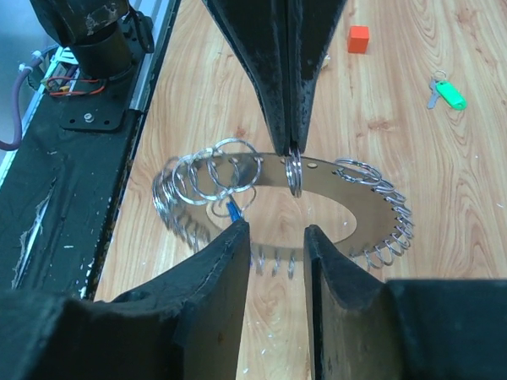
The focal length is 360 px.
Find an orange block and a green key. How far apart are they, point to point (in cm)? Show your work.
Orange block: at (360, 30), depth ≈ 48.8 cm
Green key: at (447, 89), depth ≈ 46.9 cm
Gap in the image plane ≈ 13.9 cm
Depth gap = 48.8 − 46.9 = 1.9 cm
Total distance = √(gap in the image plane² + depth gap²) = √(13.9² + 1.9²) = 14.0 cm
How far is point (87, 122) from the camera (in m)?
0.420
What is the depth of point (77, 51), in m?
0.403
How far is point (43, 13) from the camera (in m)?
0.347
